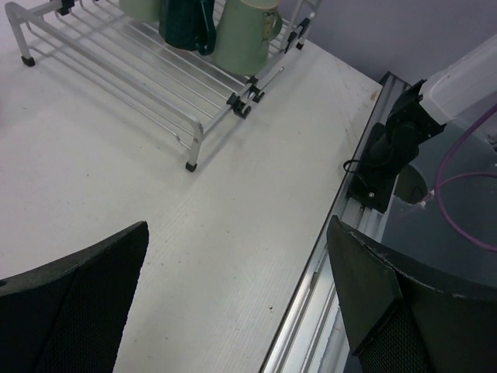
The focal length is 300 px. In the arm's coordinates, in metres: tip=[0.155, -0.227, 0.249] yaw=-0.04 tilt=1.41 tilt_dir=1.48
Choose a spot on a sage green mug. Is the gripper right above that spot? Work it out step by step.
Sage green mug: at (251, 23)
Going straight down, the gripper lands at: (188, 319)
Offset right in the picture ≈ 0.036 m
Offset up in the picture ≈ 0.380 m
Picture right, in the arm's axes = (cos(yaw), sin(yaw)) = (cos(-0.04), sin(-0.04)) = (0.999, -0.040)
Picture up, in the arm's axes = (-sin(yaw), cos(yaw)) = (0.040, 0.999)
Move = offset right × picture right + offset up × picture up = 0.036 × (0.999, -0.040) + 0.380 × (0.040, 0.999) = (0.051, 0.378) m
Goal = tip + move = (0.155, -0.227) + (0.051, 0.378) = (0.206, 0.151) m
Distance to move = √(0.051² + 0.378²) = 0.381 m
Lined up (within 0.02 m)? 0.381 ≥ 0.02, so no
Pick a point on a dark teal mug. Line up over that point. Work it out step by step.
Dark teal mug: at (187, 27)
Going straight down, the gripper lands at: (188, 319)
Offset right in the picture ≈ -0.054 m
Offset up in the picture ≈ 0.399 m
Picture right, in the arm's axes = (cos(yaw), sin(yaw)) = (cos(-0.04), sin(-0.04)) = (0.999, -0.040)
Picture up, in the arm's axes = (-sin(yaw), cos(yaw)) = (0.040, 0.999)
Move = offset right × picture right + offset up × picture up = -0.054 × (0.999, -0.040) + 0.399 × (0.040, 0.999) = (-0.038, 0.401) m
Goal = tip + move = (0.155, -0.227) + (-0.038, 0.401) = (0.117, 0.174) m
Distance to move = √((-0.038)² + 0.401²) = 0.403 m
Lined up to begin with (within 0.02 m)? 0.403 ≥ 0.02, so no
